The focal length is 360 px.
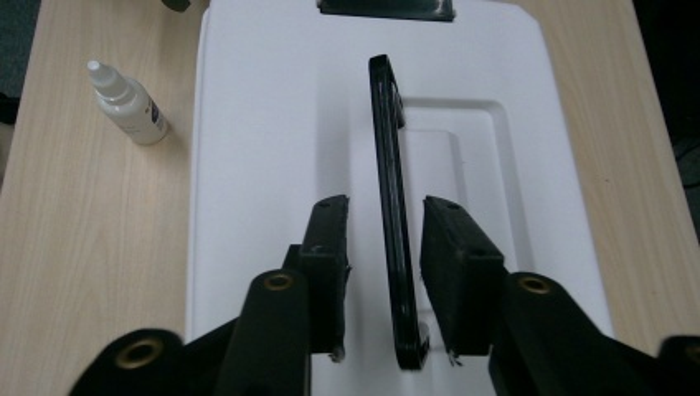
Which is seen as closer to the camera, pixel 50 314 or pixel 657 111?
pixel 50 314

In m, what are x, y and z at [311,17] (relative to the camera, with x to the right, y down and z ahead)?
(-0.019, -0.088, 0.173)

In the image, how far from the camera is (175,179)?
11.14 inches

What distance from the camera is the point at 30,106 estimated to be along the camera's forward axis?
0.918ft

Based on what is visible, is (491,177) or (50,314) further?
(50,314)

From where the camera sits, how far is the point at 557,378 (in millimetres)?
49

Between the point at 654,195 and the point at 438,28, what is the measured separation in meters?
0.330

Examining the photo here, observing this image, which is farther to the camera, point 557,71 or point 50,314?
point 557,71

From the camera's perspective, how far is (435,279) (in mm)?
89

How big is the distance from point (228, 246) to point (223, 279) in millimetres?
16

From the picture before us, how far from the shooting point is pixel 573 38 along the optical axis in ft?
1.288

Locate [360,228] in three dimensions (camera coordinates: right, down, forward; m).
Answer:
(0.004, 0.012, 0.141)

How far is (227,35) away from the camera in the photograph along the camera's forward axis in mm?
164

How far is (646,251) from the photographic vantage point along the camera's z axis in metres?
0.343

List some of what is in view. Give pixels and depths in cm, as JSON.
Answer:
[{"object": "raised black carry handle", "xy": [393, 205], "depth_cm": 11.2}]

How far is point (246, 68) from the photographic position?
16.1 cm

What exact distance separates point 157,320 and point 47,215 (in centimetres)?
11.4

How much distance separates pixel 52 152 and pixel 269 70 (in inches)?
8.82
